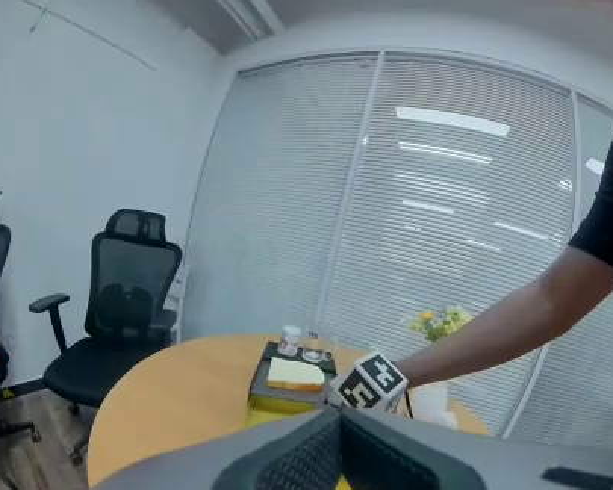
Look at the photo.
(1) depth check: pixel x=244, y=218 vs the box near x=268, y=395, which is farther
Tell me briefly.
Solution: Pixel x=244, y=218, it's more distant.
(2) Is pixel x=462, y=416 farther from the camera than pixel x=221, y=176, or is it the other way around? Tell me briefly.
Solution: That's pixel x=221, y=176.
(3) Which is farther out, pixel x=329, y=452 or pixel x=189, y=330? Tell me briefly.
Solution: Pixel x=189, y=330 is the farther one.
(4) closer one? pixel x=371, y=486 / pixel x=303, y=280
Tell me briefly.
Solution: Pixel x=371, y=486 is closest.
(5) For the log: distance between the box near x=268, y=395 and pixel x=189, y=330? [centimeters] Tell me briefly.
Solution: roughly 137.3 cm
